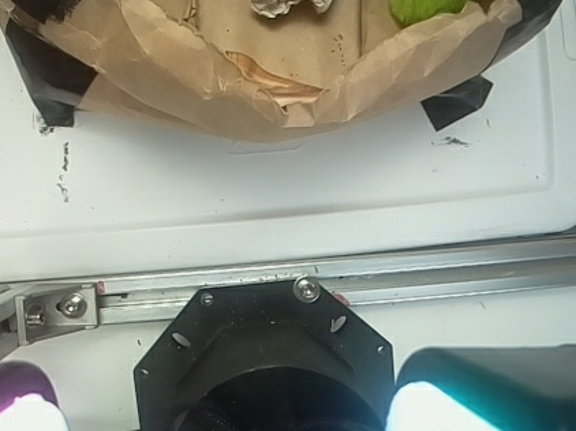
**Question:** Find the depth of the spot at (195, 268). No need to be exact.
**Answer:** Close to 11 inches.

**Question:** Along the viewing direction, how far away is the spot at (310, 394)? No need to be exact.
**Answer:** It's 8 inches away.

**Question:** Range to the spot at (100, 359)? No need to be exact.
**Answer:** Close to 11 inches.

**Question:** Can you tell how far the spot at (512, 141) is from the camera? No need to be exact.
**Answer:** The depth is 12 inches.

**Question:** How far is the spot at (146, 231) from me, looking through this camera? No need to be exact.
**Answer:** Roughly 11 inches from the viewpoint.

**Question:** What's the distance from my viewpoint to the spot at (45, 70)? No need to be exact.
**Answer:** Looks like 8 inches.

